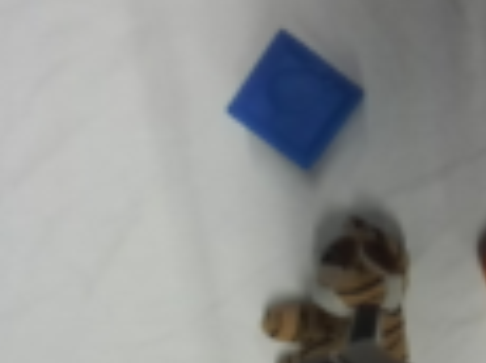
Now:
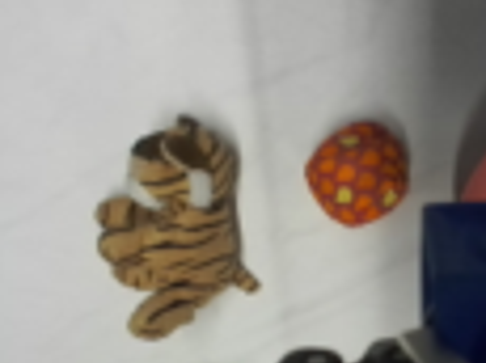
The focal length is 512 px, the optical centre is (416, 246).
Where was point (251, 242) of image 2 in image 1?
[414, 335]
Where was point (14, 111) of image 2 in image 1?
[174, 225]
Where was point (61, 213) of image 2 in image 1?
[216, 323]
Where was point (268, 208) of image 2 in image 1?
[431, 300]
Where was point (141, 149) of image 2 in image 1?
[332, 257]
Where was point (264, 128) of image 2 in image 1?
[430, 222]
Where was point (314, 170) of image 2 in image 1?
out of view
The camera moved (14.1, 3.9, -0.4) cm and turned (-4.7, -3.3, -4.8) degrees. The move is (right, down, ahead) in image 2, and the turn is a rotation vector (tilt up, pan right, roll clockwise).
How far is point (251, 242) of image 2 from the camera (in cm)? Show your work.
Match in image 1: (414, 335)
Lens distortion: small
Corrected for the turn = (414, 335) rotated by (4.7, 3.3, 4.8) degrees = (438, 293)
Disparity in x = 438 - 251 = 187 px
Pixels from centre = 438 - 416 = 22 px
Depth = (focal length × move right - pixels from centre × move ahead) / disparity = (512 × 14.1 - 22 × (-0.4)) / 187 = (7219.2 - (-8.8)) / 187 = 7228 / 187 = 38.7 cm
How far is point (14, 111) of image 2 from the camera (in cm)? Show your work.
Match in image 1: (174, 225)
Lens distortion: small
Corrected for the turn = (174, 225) rotated by (4.7, 3.3, 4.8) degrees = (212, 165)
Disparity in x = 212 - 14 = 198 px
Pixels from centre = 212 - 416 = -204 px
Depth = (focal length × move right - pixels from centre × move ahead) / disparity = (512 × 14.1 - (-204) × (-0.4)) / 198 = (7219.2 - 81.6) / 198 = 7137.6 / 198 = 36.0 cm
